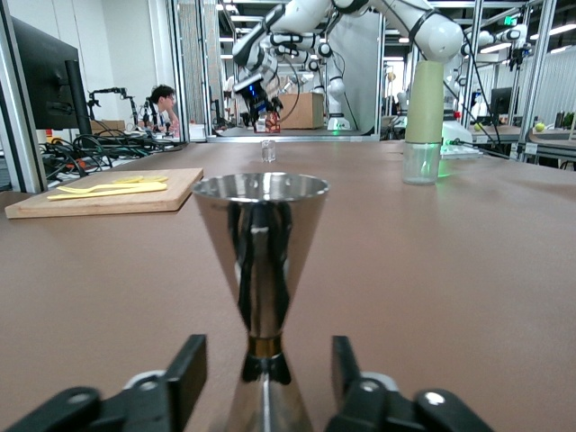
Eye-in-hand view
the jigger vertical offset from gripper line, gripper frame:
Up: 6.7 centimeters.
